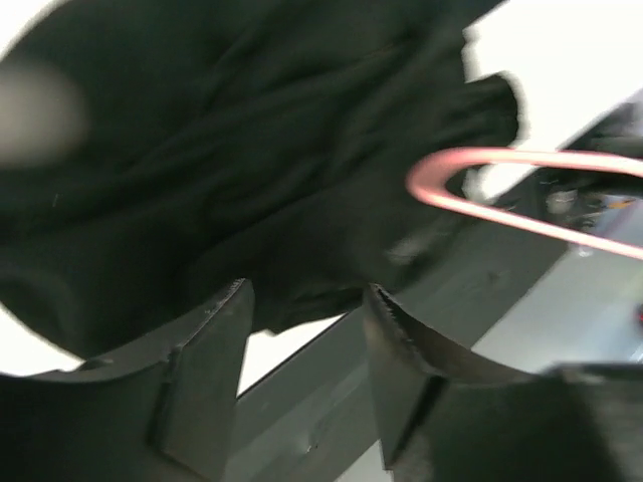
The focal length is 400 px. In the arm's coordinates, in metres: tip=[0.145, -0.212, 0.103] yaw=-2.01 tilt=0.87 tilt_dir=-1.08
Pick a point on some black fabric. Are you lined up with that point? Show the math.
Black fabric: at (259, 130)
Where the gripper would land, going straight down: (274, 274)
Error right in the image ≈ -0.004 m
Error up in the image ≈ 0.059 m
Image right, in the arm's axes = (cos(yaw), sin(yaw)) = (cos(-2.01), sin(-2.01)) = (-0.425, -0.905)
Image up, in the arm's axes = (-sin(yaw), cos(yaw)) = (0.905, -0.425)
Move = error right × image right + error up × image up = -0.004 × (-0.425, -0.905) + 0.059 × (0.905, -0.425) = (0.055, -0.021) m
Target = tip + move = (0.145, -0.212) + (0.055, -0.021) = (0.200, -0.233) m
Distance to move = √(0.055² + (-0.021)²) = 0.059 m
Lined up (within 0.02 m)? 0.059 ≥ 0.02, so no
